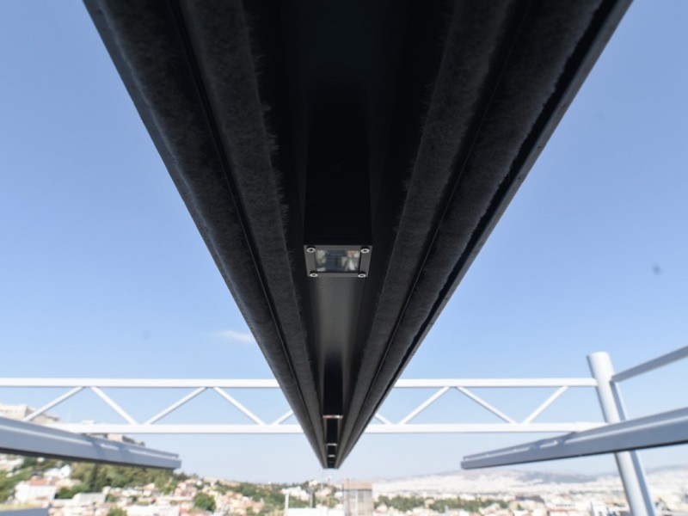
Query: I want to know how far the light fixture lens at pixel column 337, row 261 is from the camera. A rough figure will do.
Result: 432 mm, roughly.
